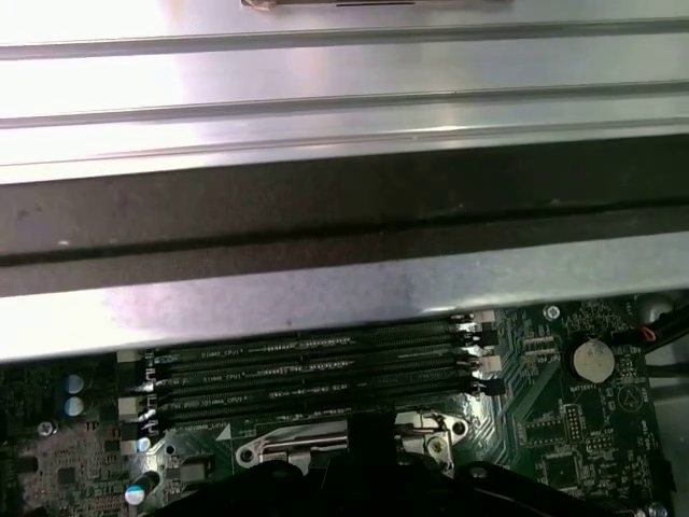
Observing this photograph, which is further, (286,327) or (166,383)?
(166,383)

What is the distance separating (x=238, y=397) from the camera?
18.6 centimetres

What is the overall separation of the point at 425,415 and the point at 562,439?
0.219 ft

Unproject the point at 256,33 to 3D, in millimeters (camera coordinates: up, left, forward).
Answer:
(126, 47, 232)

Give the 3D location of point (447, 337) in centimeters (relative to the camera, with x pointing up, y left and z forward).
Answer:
(-3.3, -4.7, 19.4)

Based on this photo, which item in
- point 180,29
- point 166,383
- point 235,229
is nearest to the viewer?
point 235,229

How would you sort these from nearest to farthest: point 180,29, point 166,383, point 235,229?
1. point 235,229
2. point 166,383
3. point 180,29

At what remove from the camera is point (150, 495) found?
0.179m

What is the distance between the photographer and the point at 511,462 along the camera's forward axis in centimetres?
19.2

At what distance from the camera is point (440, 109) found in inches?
9.33

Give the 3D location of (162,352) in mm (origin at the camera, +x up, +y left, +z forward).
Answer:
(-38, 78, 184)

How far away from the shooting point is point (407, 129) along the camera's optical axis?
9.19 inches

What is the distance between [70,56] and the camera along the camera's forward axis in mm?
219

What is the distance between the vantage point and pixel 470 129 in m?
0.237

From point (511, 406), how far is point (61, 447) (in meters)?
0.199

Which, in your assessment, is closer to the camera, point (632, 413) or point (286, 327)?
point (286, 327)

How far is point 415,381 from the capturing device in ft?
0.629

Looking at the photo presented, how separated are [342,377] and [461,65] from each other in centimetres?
18.3

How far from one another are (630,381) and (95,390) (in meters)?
0.246

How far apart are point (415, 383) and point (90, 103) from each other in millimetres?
213

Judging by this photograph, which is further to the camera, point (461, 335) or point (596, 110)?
point (596, 110)

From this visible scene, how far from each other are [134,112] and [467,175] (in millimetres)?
224

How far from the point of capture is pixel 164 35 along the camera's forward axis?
22.6 centimetres
